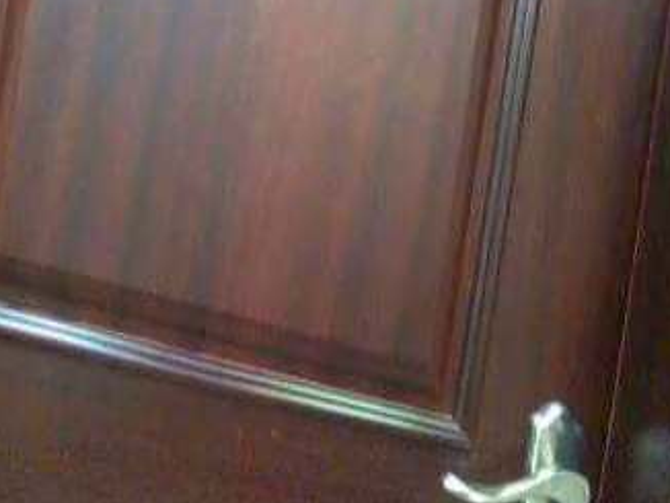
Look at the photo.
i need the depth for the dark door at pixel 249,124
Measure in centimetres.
55.5 centimetres

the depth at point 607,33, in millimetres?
601 millimetres

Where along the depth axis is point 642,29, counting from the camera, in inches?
23.8 inches

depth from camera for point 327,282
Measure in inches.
22.0 inches

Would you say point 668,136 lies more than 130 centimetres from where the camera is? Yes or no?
no

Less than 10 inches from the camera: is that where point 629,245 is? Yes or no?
no

